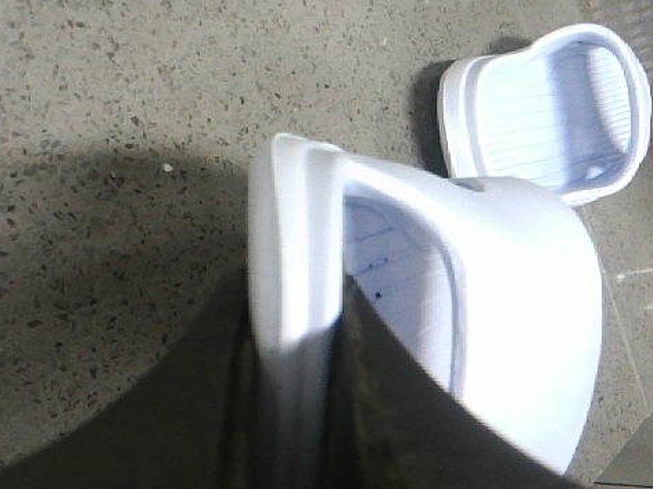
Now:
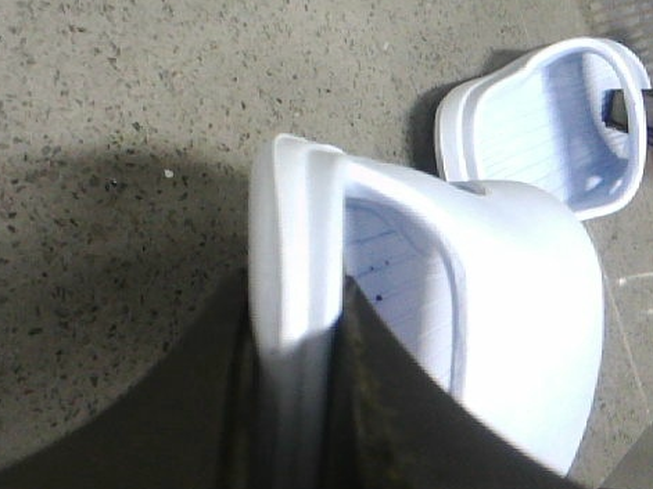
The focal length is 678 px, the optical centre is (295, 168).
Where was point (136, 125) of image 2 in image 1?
[135, 119]
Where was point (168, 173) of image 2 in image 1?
[167, 167]
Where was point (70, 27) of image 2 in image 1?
[68, 21]
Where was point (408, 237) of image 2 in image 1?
[405, 229]
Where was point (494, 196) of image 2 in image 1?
[493, 192]
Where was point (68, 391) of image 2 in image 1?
[68, 382]
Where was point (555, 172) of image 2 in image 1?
[553, 168]
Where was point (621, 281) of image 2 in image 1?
[620, 277]
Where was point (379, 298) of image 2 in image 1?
[378, 295]
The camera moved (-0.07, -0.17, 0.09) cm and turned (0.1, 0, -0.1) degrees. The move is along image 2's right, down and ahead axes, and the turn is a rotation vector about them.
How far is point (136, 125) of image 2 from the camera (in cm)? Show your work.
Same point in image 1: (135, 119)
Lens distortion: small
With the camera's turn undone = (135, 119) rotated by (-0.1, 0, 0.1) degrees = (135, 120)
Parallax in y = 120 - 125 = -5 px, too small to triangulate
Depth by eye ≈ 21.8 cm
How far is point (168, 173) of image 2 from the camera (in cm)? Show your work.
Same point in image 1: (167, 167)
Lens distortion: small
With the camera's turn undone = (167, 167) rotated by (-0.1, 0, 0.1) degrees = (167, 168)
Parallax in y = 168 - 173 = -5 px, too small to triangulate
Depth by eye ≈ 22.1 cm
